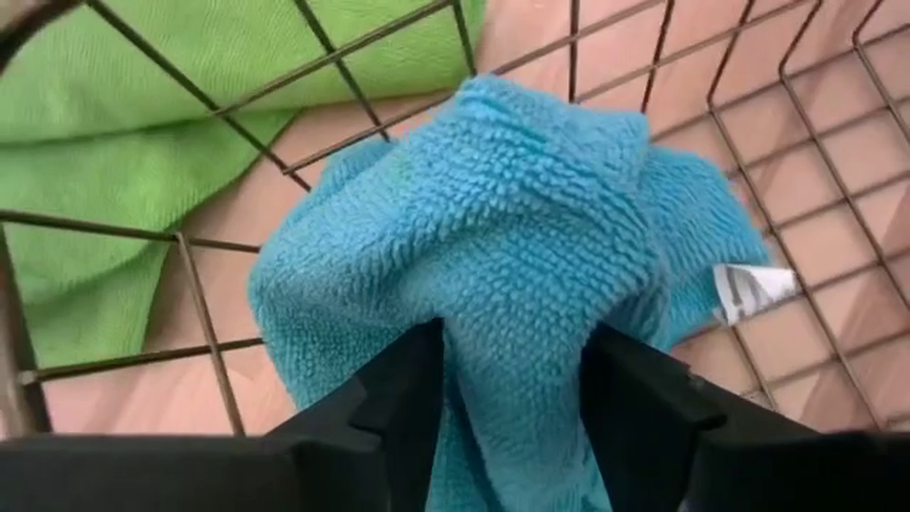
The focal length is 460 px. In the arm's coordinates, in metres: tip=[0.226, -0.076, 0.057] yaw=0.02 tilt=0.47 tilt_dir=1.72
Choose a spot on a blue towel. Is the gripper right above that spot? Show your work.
Blue towel: at (514, 327)
Spot straight below the gripper: (501, 341)
Error right in the image ≈ 0.002 m
Error up in the image ≈ 0.004 m
Image right, in the arm's axes = (cos(yaw), sin(yaw)) = (cos(0.02), sin(0.02)) = (1.000, 0.020)
Image up, in the arm's axes = (-sin(yaw), cos(yaw)) = (-0.020, 1.000)
Move = error right · image right + error up · image up = 0.002 · (1.000, 0.020) + 0.004 · (-0.020, 1.000) = (0.002, 0.004) m
New position = tip + move = (0.226, -0.076) + (0.002, 0.004) = (0.228, -0.072) m
Length of the move = √(0.002² + 0.004²) = 0.004 m
Lined up (within 0.02 m)? 0.004 < 0.02, so yes
